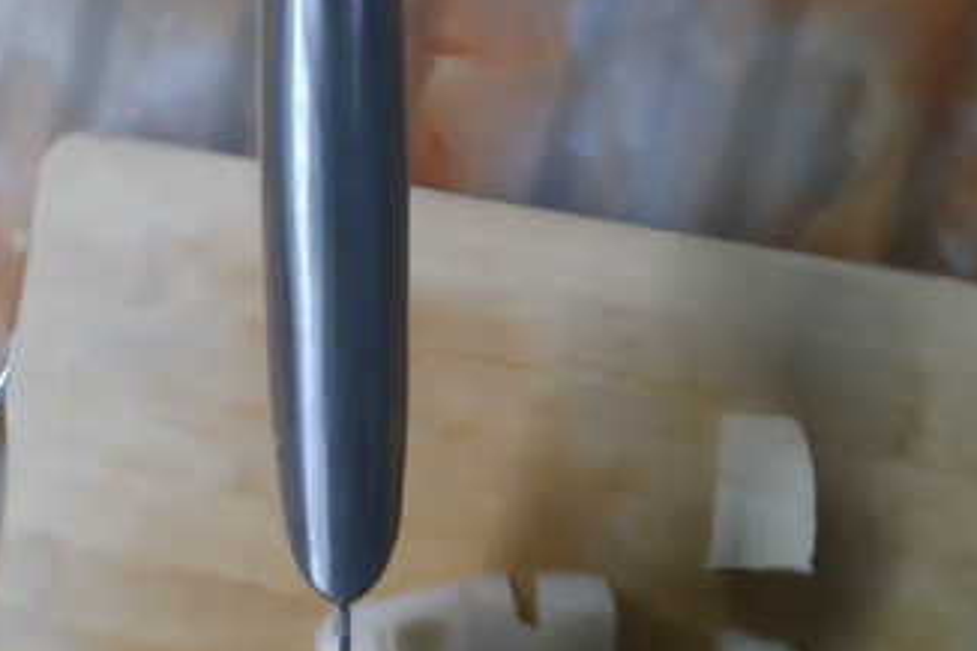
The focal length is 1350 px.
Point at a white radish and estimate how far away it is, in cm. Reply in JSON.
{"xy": [573, 592], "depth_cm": 29.4}
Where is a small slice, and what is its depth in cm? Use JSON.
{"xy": [765, 466], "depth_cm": 28.0}
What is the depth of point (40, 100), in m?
0.340
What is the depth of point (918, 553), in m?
0.293
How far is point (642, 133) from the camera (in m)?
0.315
